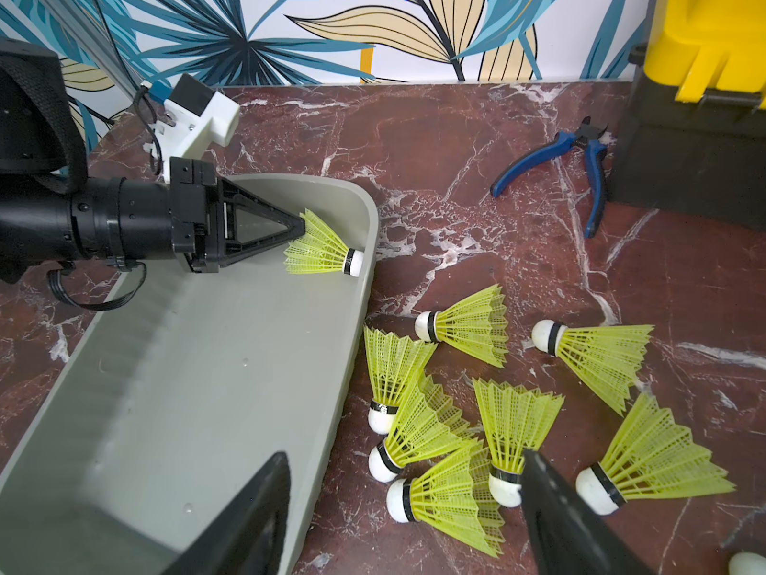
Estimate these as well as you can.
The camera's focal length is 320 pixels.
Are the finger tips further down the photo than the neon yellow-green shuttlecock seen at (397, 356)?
Yes.

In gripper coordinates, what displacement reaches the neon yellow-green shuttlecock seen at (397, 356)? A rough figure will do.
Go 1 centimeter to the left, 7 centimeters down and 14 centimeters forward.

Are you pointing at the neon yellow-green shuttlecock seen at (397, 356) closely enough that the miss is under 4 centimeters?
No

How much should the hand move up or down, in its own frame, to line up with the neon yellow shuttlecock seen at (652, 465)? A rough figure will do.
In the end effector's frame, the vertical correction needed to align with the neon yellow shuttlecock seen at (652, 465) is 10 centimeters down.

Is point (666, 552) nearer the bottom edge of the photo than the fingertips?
Yes.

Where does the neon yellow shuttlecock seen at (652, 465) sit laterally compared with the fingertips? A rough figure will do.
Something like 15 centimeters to the right.

